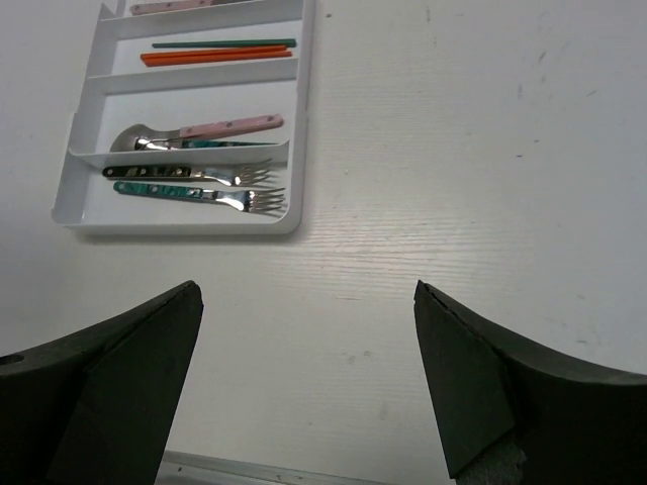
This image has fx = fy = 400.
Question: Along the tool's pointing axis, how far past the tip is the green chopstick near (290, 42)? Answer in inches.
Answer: 15.0 in.

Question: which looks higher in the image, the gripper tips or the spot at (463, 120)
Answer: The spot at (463, 120).

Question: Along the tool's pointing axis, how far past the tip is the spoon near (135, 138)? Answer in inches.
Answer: 11.6 in.

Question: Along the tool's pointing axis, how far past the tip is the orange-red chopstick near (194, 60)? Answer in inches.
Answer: 15.4 in.

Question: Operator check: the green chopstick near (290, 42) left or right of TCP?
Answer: Left.

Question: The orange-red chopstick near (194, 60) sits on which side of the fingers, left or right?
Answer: Left.

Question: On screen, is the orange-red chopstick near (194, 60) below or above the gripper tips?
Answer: Above.

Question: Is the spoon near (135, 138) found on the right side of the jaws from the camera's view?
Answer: Nope.

